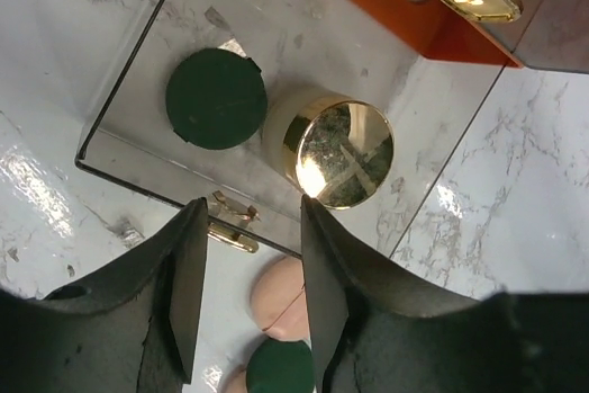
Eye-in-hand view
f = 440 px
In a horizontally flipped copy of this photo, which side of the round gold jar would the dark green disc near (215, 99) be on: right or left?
right

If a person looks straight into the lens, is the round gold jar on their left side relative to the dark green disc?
yes

